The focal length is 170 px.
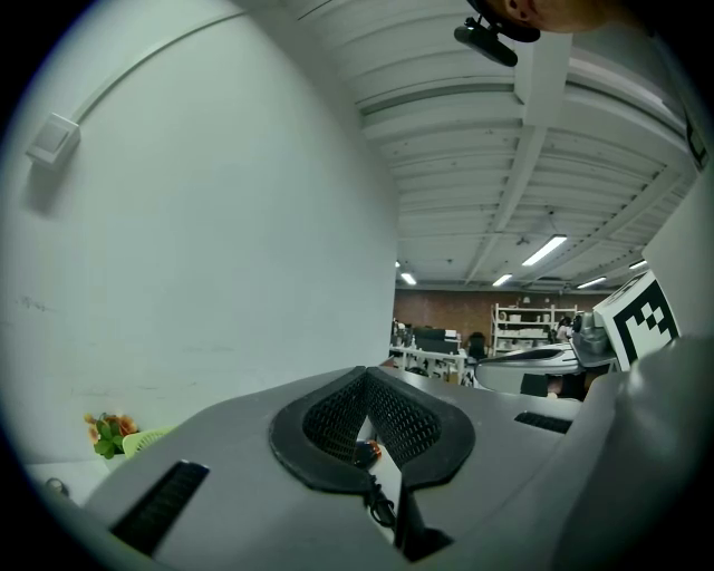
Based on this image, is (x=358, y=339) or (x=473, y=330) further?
(x=473, y=330)

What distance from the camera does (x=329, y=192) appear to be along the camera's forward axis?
2.365 ft

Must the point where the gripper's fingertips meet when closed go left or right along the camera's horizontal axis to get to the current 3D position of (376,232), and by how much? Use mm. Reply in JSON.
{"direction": "right", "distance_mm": 119}

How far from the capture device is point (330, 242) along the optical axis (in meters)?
0.74

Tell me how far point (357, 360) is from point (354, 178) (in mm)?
1101

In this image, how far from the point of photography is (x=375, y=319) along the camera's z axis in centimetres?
122.4

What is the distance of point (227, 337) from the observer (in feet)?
1.16

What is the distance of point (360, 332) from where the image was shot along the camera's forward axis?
1.02 meters

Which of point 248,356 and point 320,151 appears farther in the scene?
point 320,151

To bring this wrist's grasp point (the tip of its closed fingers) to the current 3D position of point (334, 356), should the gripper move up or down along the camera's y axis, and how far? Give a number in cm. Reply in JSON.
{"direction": "down", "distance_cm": 29.6}

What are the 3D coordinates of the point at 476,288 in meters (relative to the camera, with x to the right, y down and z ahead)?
(3.684, 0.151, 4.686)

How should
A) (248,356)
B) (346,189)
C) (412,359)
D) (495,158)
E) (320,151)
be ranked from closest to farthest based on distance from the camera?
(248,356) → (320,151) → (346,189) → (495,158) → (412,359)

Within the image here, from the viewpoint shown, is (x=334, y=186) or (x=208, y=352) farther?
(x=334, y=186)

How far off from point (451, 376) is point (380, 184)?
3201 millimetres

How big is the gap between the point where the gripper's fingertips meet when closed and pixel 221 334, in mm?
425

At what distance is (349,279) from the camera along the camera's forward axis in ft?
2.93

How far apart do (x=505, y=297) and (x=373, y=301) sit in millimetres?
5558

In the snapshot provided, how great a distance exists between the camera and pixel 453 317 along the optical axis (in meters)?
4.78

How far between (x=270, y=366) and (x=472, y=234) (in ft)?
9.24

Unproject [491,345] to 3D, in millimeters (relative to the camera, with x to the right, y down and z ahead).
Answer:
(4066, 1907, 4266)

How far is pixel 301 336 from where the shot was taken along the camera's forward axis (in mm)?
589

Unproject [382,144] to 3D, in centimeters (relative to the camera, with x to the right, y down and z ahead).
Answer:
(20.7, -127.5, 128.2)

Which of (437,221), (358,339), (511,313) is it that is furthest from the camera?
(511,313)

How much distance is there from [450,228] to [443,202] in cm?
70.2

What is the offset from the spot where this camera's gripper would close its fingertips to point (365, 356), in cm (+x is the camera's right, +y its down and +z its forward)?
(3.2, 43.5, 96.6)

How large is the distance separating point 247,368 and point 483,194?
2560 mm

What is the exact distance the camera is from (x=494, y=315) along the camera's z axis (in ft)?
14.44
